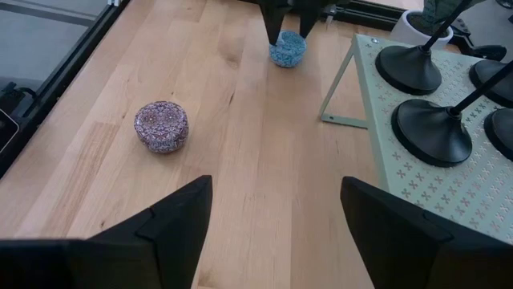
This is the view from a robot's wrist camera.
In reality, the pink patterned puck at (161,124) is 5.7 cm wide.
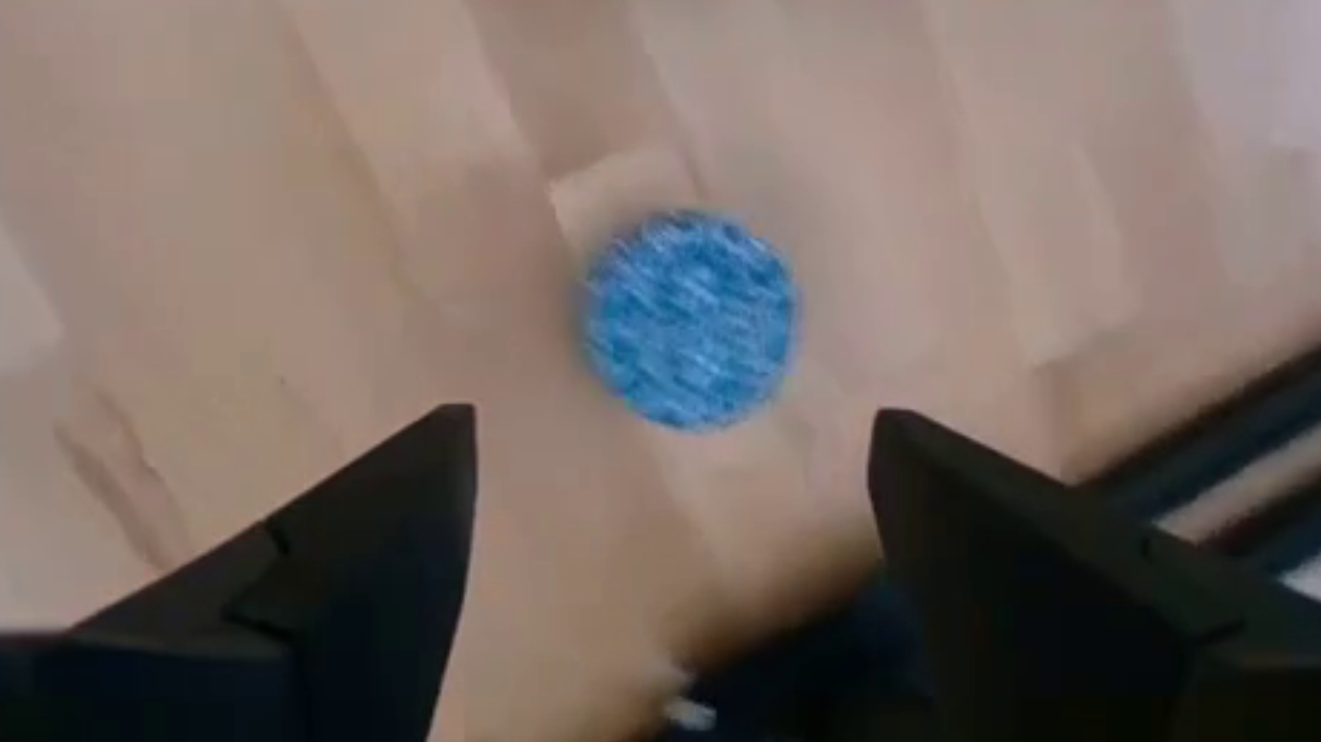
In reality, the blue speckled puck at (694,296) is 6.0 cm wide.
